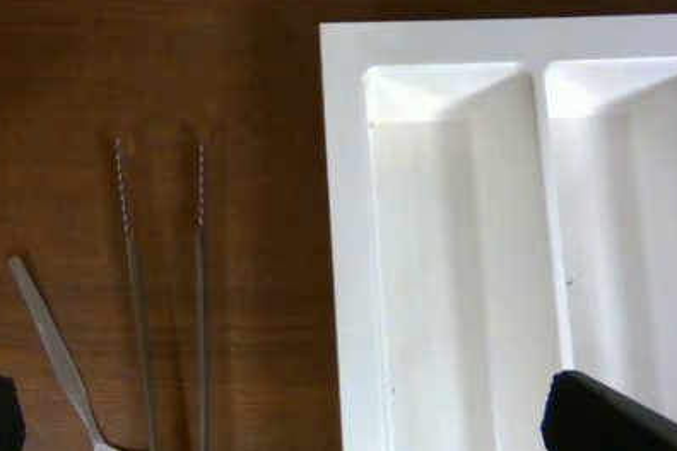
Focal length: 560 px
Question: Which side of the tray @ <549, 243> would you tap to send it toward the middle of the picture, left or right? Return JSON.
Answer: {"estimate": "right"}

Question: Say the tray @ <549, 243> is blown rightward. Does it drift toward the middle or the edge of the image? Return JSON.
Answer: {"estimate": "the edge"}

